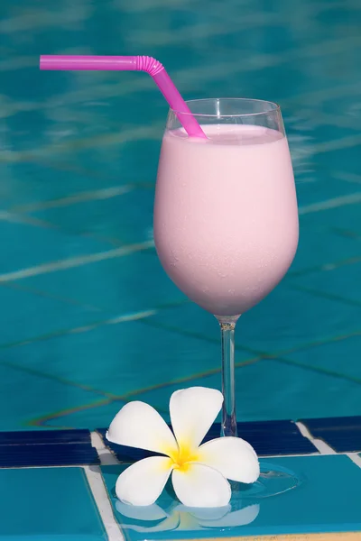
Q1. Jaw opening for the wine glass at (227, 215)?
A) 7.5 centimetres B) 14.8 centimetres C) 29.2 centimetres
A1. A

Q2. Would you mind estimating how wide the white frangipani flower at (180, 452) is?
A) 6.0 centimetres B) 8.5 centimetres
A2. B

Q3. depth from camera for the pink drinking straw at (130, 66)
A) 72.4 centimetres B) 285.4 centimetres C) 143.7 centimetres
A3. A

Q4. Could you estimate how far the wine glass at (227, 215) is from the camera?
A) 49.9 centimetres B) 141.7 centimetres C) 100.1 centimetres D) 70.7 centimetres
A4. D

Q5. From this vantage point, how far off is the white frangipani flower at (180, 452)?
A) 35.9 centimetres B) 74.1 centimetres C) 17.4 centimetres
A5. B

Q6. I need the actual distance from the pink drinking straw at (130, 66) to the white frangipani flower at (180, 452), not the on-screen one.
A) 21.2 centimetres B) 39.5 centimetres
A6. A

